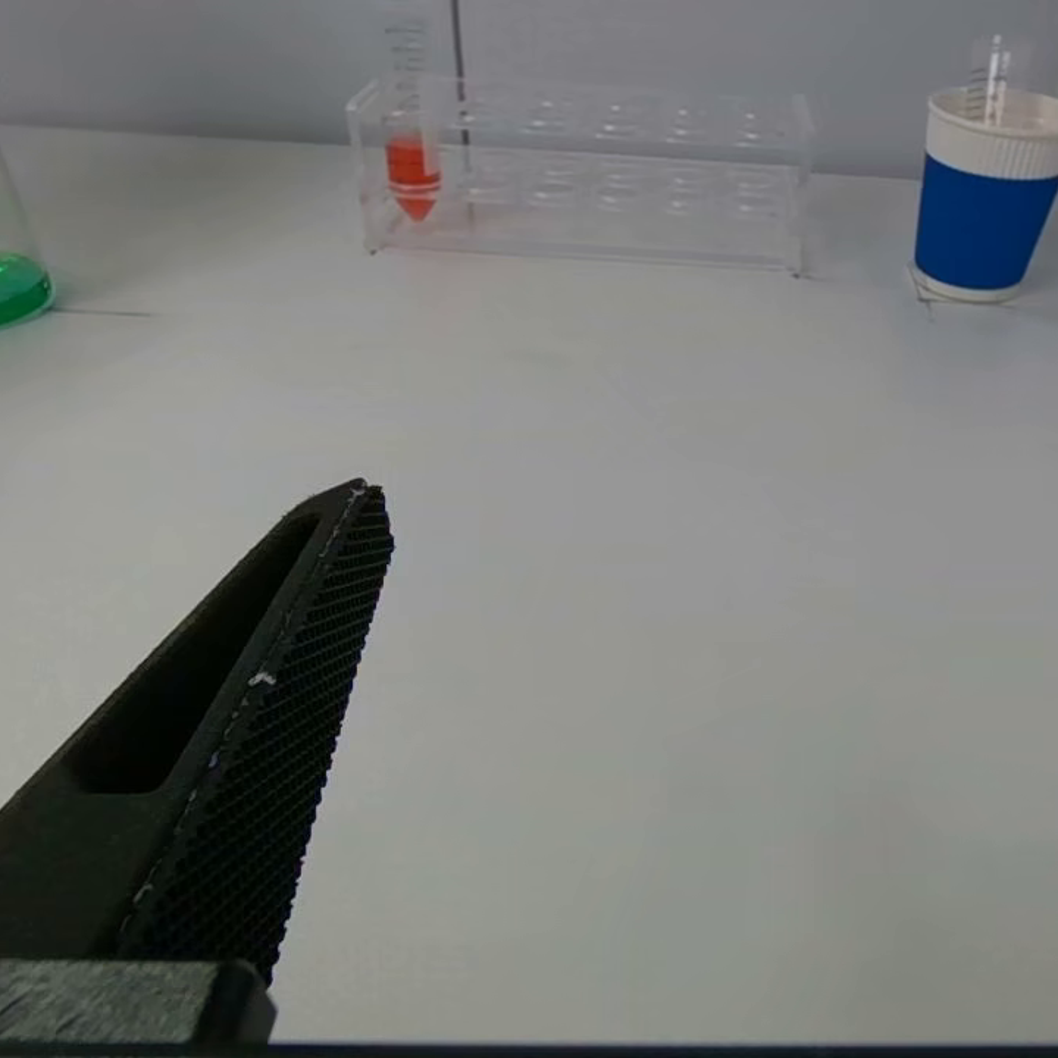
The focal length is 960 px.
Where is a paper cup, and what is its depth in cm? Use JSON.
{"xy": [997, 163], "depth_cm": 44.9}
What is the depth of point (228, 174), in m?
0.60
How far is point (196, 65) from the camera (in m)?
0.64
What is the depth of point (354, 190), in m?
0.58
